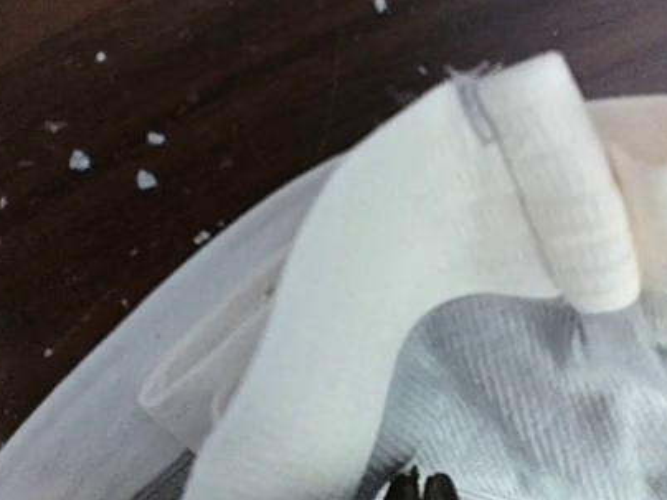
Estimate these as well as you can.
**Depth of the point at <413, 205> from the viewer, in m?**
0.07 metres

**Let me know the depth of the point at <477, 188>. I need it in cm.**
7 centimetres

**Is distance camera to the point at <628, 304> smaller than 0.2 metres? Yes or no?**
yes

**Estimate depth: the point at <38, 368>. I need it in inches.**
4 inches

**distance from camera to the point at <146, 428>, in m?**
0.09 metres

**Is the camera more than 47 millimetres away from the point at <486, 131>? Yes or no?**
yes

